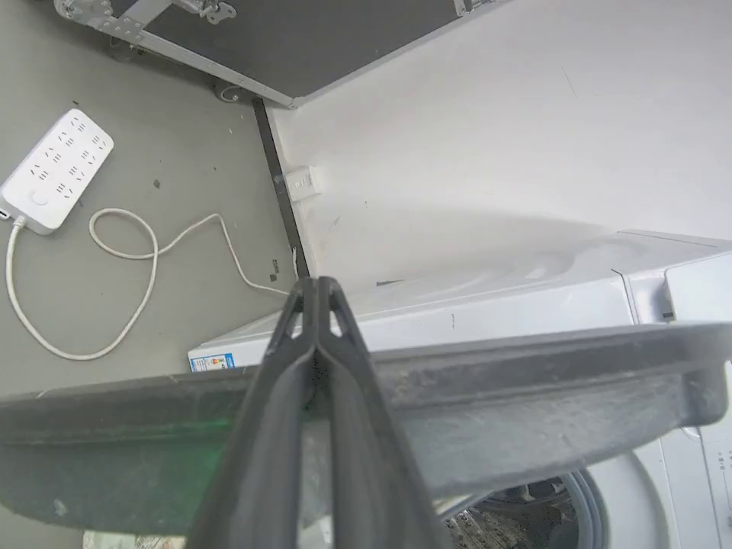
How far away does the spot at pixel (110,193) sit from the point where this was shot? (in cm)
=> 67
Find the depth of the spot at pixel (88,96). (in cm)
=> 67
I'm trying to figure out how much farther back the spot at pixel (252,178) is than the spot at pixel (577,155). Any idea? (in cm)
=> 15
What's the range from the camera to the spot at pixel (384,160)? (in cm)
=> 112
